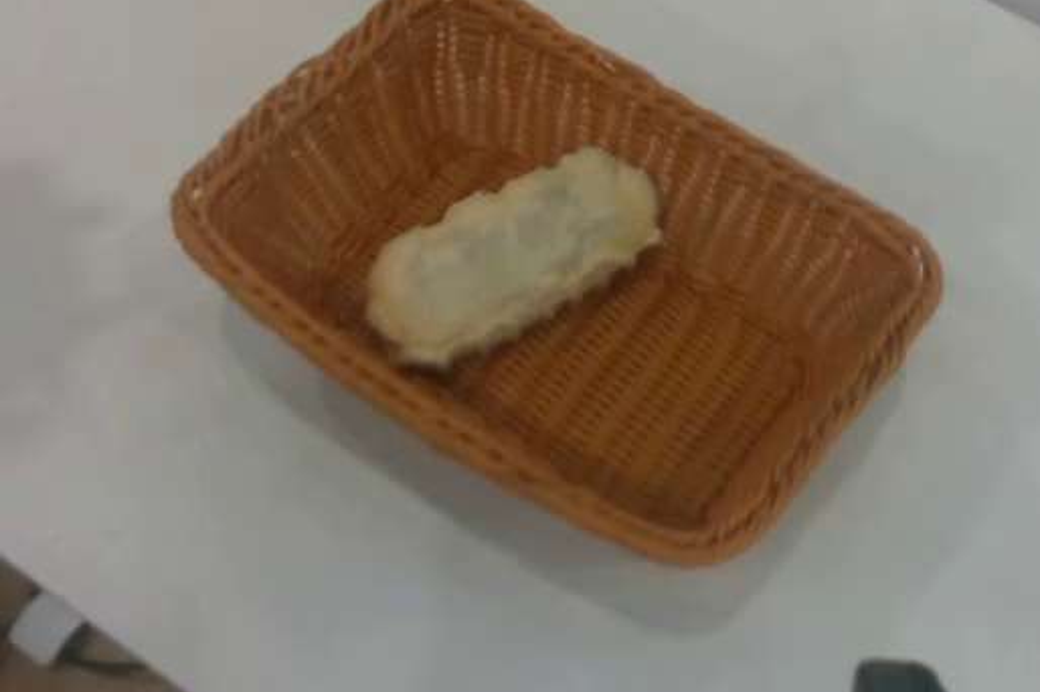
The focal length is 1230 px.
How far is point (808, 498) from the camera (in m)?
0.574
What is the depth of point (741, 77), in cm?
68.3
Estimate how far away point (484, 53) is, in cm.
59.5
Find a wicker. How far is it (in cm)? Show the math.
Pixel: (672, 407)
Endpoints: (265, 97), (836, 432)
Apparent size = √((836 - 265)² + (432 - 97)²) = 662 px
Actual size ≈ 28.5 cm
Distance = focal length · actual size / apparent size = 1230 · 28.5 / 662 = 53.0 cm
